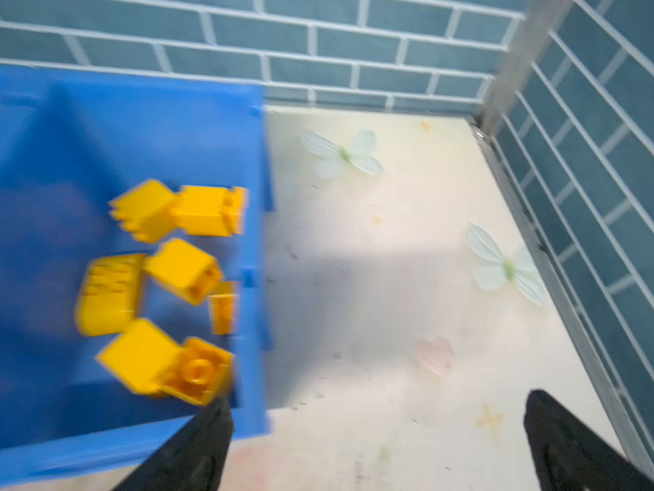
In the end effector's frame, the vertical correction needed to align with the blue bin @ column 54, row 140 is 5cm up.
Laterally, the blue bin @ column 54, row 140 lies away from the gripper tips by 23cm to the left.
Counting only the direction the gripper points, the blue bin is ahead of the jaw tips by 15cm.
